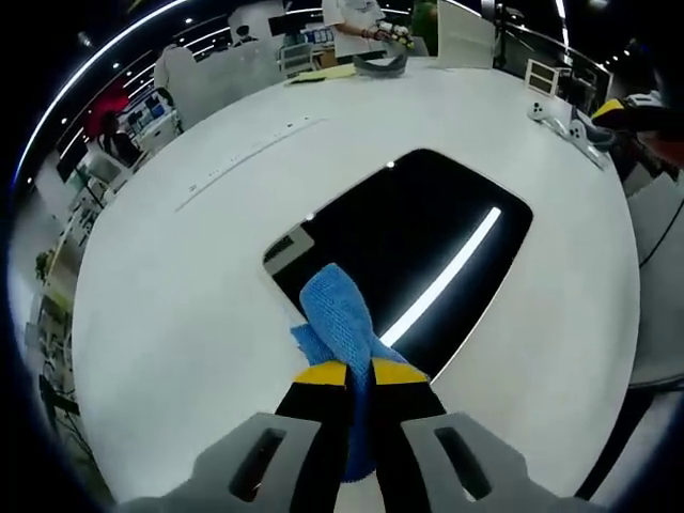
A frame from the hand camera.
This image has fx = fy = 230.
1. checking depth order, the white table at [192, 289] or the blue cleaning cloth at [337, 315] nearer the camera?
The blue cleaning cloth
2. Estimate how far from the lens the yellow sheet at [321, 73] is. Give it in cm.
63.3 centimetres
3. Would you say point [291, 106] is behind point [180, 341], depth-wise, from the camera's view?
Yes
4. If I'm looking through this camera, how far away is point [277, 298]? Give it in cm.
16.2 centimetres
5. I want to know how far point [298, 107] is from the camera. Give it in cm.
40.1 centimetres
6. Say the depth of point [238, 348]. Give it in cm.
14.3 centimetres
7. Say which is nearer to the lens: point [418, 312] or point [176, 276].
Point [418, 312]
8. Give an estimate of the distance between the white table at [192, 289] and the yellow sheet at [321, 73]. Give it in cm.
87.7 centimetres
